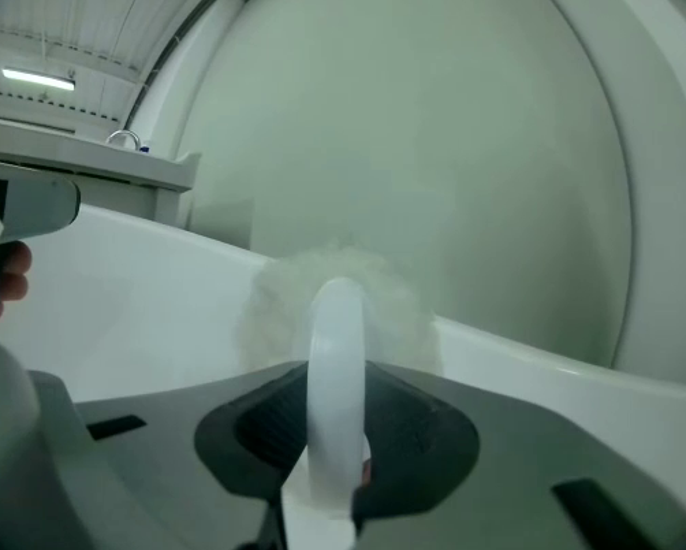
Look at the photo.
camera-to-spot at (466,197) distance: 0.297 metres.
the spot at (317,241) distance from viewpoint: 0.416 metres.
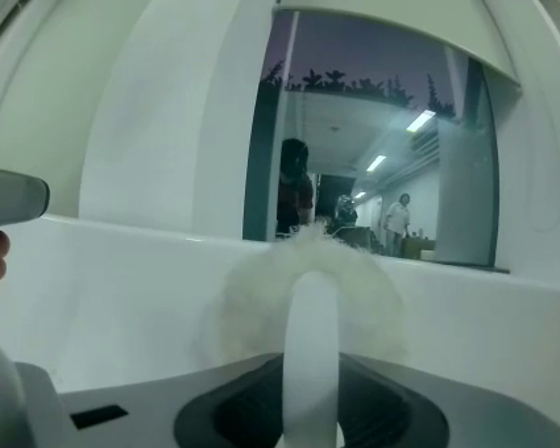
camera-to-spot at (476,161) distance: 0.561 metres.
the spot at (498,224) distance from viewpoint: 0.473 metres.
